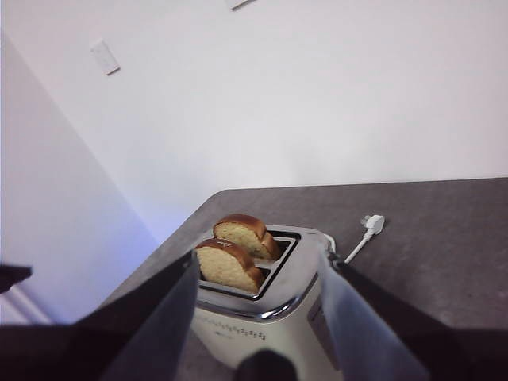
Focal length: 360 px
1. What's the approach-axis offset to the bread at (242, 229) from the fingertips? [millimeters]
Around 349 millimeters forward.
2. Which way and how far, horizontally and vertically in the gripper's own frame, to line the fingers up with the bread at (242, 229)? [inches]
It's 1.0 inches to the left and 6.5 inches down.
